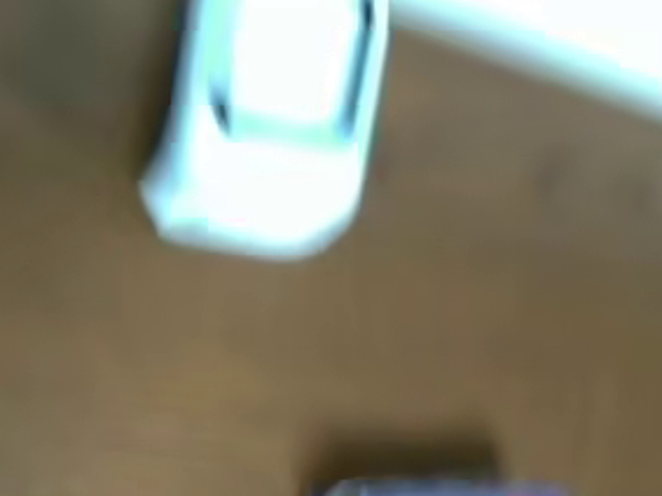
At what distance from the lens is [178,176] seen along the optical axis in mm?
347

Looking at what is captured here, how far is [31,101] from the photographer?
0.363 metres

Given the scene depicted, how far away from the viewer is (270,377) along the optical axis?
396 millimetres

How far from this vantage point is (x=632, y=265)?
58.9 cm

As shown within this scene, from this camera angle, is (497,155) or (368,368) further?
(497,155)

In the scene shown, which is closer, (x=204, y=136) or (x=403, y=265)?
(x=204, y=136)

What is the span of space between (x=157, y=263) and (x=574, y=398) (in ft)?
0.984

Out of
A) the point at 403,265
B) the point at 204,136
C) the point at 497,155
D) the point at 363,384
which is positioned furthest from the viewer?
the point at 497,155

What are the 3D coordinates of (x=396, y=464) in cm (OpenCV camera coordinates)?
(3.6, 12.2, 42.7)

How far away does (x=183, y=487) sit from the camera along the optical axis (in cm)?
35.4

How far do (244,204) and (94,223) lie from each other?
0.082 metres

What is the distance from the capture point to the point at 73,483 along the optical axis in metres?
0.327

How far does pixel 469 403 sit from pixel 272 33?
251mm

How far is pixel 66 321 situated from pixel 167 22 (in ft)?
0.580

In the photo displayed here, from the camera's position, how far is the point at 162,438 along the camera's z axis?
0.355 m

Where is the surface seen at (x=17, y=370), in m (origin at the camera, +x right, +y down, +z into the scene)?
(-0.141, 0.055, 0.326)

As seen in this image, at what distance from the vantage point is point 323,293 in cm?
43.0

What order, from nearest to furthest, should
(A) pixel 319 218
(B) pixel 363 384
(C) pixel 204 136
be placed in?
1. (C) pixel 204 136
2. (A) pixel 319 218
3. (B) pixel 363 384

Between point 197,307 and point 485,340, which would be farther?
point 485,340

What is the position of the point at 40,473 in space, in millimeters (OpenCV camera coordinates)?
(-129, 100, 320)

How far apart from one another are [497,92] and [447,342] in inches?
7.51

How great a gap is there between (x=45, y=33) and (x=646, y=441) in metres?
0.470

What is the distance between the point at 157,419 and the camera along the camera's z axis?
0.356 m
